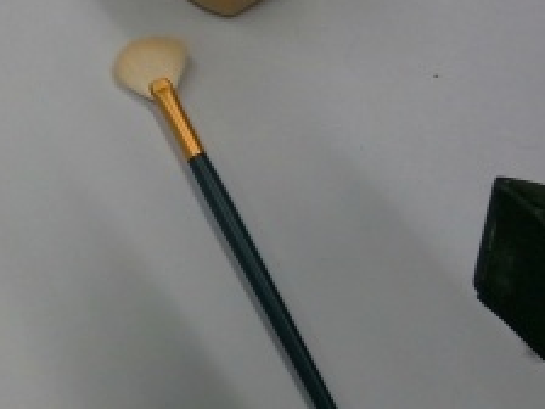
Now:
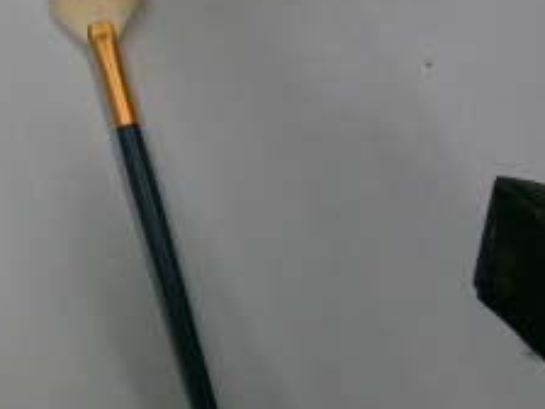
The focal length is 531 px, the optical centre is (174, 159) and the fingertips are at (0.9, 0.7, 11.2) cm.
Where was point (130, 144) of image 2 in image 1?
[202, 170]
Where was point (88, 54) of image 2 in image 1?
[152, 107]
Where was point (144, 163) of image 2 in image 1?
[217, 183]
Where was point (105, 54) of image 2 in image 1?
[168, 103]
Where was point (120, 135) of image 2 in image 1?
[192, 163]
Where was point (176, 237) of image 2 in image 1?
[255, 244]
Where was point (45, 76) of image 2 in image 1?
[118, 129]
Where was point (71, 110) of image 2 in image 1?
[145, 152]
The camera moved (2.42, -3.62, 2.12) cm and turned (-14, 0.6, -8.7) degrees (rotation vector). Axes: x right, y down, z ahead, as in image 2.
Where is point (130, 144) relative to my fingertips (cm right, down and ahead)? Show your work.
Match in image 1: (202, 170)
Lens distortion: small
Without the rotation = (202, 170) rotated by (14, -0.6, 8.7) degrees = (205, 43)
Disparity in y = 43 - 144 = -101 px
Pixels from centre = 43 - 159 = -116 px
Depth = (focal length * move down - pixels from centre * move ahead) / disparity = (531 * (-3.62) - (-116) * 2.12) / (-101) = (-1922.22 - (-245.92)) / (-101) = -1676.3 / (-101) = 16.6 cm
Right of the camera = (x - centre x) * depth / focal length = (130 - 174) * 16.6 / 531 = -1.4 cm
Down from the camera = (y - centre y) * depth / focal length = (144 - 159) * 16.6 / 531 = -0.5 cm
From the fingertips = (right, down, depth) - fingertips = (-1.4, -0.5, 16.6) - (0.9, 0.7, 11.2) = (-2.3, -1.2, 5.4) cm
Between the fingers? no
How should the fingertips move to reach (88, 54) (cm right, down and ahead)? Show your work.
Match in image 1: (152, 107)
Lens distortion: small
Without the rotation = (152, 107) rotated by (14, -0.6, 8.7) degrees = (164, -33)
Disparity in y = -33 - 54 = -87 px
Pixels from centre = -33 - 159 = -192 px
Depth = (focal length * move down - pixels from centre * move ahead) / disparity = (531 * (-3.62) - (-192) * 2.12) / (-87) = (-1922.22 - (-407.04)) / (-87) = -1515.18 / (-87) = 17.4 cm
Right of the camera = (x - centre x) * depth / focal length = (88 - 174) * 17.4 / 531 = -2.8 cm
Down from the camera = (y - centre y) * depth / focal length = (54 - 159) * 17.4 / 531 = -3.4 cm
From the fingertips = (right, down, depth) - fingertips = (-2.8, -3.4, 17.4) - (0.9, 0.7, 11.2) = (-3.7, -4.1, 6.2) cm
Between the fingers? no
